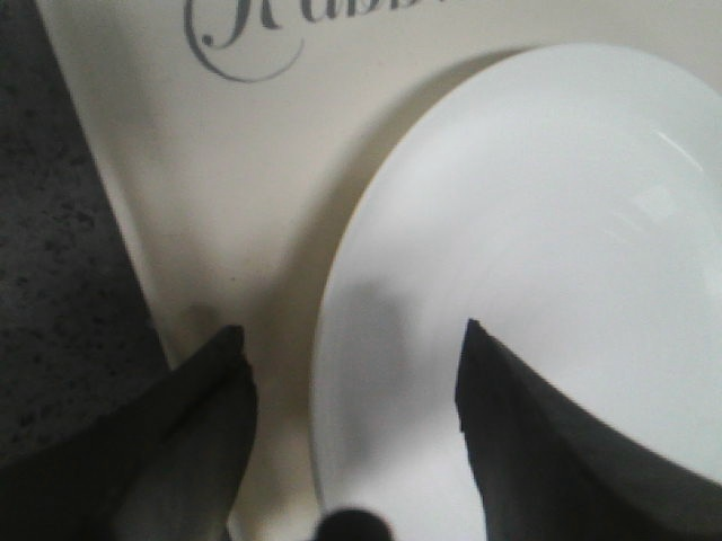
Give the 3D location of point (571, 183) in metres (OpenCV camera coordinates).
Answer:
(0.066, -0.020, 0.175)

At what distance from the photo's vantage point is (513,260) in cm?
16.6

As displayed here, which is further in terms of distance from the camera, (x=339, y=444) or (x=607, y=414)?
(x=607, y=414)

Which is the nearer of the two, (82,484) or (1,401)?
(82,484)

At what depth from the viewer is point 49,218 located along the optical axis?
121 millimetres

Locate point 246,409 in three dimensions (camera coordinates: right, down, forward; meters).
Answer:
(-0.024, 0.034, 0.115)

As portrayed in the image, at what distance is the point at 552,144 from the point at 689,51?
0.254 ft

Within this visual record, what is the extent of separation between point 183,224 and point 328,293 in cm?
3.8

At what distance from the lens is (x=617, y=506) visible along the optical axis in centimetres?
6.4

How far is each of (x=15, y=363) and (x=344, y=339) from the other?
0.073m

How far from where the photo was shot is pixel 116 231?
12.6 centimetres

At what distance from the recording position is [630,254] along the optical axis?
185 millimetres

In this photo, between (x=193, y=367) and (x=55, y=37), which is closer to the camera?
(x=193, y=367)

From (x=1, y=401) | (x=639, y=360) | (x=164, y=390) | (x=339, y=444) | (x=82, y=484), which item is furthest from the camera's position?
(x=639, y=360)

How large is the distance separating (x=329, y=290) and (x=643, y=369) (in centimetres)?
11.7

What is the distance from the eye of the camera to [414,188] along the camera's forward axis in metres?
0.146

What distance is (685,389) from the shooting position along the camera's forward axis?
0.192 m

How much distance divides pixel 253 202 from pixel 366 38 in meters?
0.054

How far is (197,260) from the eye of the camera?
13.1cm

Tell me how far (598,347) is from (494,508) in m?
0.093

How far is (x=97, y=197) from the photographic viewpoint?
0.125 metres

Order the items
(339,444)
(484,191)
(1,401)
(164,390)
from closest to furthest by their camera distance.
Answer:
(164,390), (1,401), (339,444), (484,191)

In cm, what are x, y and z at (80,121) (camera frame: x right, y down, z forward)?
(-6.2, -2.8, 12.4)
